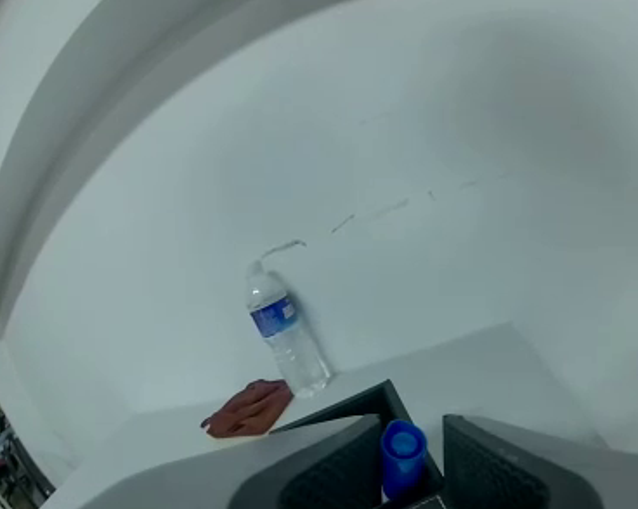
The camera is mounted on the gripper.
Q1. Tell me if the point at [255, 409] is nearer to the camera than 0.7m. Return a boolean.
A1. True

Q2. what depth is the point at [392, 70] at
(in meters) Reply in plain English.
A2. Estimated at 0.307m.

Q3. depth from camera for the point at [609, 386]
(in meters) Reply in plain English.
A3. About 0.224m from the camera.

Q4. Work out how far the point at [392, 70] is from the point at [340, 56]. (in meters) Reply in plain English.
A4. Looks like 0.073m.

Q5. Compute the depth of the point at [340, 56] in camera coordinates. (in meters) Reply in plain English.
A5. About 0.324m from the camera.

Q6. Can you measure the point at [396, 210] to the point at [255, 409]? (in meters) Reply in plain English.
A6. They're about 0.361m apart.

